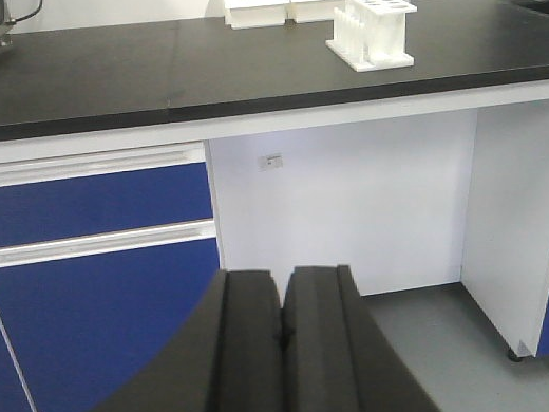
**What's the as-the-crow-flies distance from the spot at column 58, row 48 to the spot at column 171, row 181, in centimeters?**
56.3

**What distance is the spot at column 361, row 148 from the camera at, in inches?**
50.5

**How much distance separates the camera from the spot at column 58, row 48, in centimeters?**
118.5

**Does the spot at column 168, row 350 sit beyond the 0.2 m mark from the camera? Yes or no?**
No

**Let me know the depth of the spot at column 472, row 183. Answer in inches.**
53.5

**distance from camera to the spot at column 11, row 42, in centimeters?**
127.1

